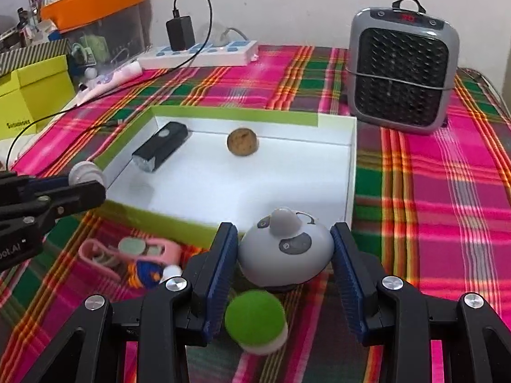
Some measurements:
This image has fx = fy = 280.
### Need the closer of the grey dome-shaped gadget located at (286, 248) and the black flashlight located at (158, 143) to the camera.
grey dome-shaped gadget

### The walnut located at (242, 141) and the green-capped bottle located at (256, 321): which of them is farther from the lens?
walnut

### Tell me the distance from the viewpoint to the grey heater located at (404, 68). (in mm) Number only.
252

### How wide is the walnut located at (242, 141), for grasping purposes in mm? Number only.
31

